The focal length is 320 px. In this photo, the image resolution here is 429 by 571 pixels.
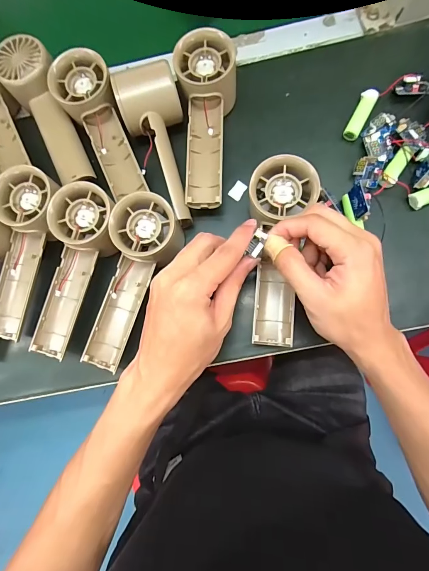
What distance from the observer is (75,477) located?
0.254m

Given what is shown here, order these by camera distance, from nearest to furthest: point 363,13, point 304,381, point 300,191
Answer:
point 300,191
point 363,13
point 304,381

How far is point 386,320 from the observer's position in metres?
0.244

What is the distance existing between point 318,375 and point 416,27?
428mm

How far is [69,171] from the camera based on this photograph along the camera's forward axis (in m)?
0.310

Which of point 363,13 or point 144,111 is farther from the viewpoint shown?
point 363,13

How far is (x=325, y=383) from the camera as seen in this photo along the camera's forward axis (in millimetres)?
479

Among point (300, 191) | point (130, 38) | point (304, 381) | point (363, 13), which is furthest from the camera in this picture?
point (130, 38)

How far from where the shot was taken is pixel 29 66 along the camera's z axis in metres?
0.312

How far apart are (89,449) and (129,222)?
0.187 m

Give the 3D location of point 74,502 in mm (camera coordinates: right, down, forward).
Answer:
(-107, 166, 248)

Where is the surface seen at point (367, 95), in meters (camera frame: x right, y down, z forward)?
(0.150, -0.187, 0.318)

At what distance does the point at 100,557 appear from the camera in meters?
0.270

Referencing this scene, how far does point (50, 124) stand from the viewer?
32.2cm

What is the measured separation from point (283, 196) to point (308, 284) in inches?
3.53

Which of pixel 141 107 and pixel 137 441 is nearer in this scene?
pixel 137 441

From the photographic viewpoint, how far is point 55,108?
1.052 feet

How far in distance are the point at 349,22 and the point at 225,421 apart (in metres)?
0.501

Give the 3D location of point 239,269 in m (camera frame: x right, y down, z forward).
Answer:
(0.020, -0.013, 0.253)

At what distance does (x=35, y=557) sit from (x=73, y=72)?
16.50 inches

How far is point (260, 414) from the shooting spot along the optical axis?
480 millimetres

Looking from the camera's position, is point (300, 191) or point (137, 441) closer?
point (137, 441)

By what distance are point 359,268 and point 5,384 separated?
347 millimetres
